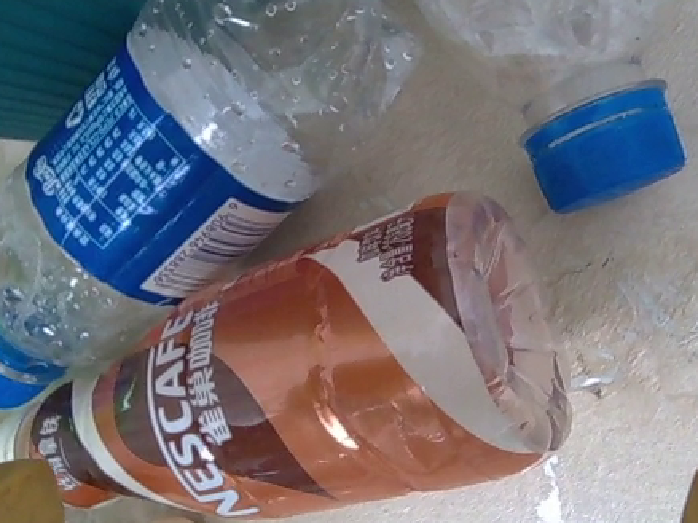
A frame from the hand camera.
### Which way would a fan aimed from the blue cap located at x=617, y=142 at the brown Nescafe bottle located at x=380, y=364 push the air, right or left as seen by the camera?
left

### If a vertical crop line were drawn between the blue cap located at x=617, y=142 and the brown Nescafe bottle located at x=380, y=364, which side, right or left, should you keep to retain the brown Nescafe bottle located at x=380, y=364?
left

